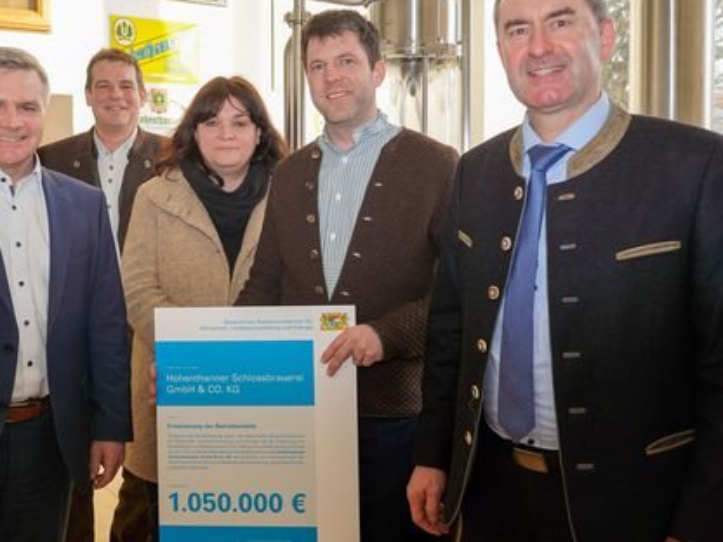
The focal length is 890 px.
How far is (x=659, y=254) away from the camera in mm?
1390

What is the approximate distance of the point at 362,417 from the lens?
1.92m

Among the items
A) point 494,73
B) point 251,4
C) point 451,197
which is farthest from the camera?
point 494,73

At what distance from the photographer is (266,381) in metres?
1.82

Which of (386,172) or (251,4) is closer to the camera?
(386,172)

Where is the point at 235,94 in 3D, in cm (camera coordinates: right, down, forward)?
(-31, -43, 215)

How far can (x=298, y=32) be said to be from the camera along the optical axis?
3131 mm

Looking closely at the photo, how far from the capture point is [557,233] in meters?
1.45

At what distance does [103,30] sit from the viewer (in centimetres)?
530

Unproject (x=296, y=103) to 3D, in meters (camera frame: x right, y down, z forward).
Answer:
(-0.22, -0.57, 3.00)

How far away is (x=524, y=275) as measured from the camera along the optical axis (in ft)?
4.96

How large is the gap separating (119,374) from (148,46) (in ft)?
13.1

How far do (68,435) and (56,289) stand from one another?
32cm

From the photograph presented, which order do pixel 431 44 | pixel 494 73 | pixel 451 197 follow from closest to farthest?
pixel 451 197
pixel 431 44
pixel 494 73

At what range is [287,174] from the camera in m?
2.03

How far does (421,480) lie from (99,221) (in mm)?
904

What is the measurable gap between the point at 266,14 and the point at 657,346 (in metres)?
5.21

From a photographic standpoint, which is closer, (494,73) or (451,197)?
(451,197)

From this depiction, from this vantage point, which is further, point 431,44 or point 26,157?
point 431,44

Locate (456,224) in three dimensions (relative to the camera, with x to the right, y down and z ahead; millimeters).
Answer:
(173, -86, 1668)

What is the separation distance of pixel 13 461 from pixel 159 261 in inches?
23.5

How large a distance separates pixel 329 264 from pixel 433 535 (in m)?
0.62

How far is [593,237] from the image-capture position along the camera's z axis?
1.42m
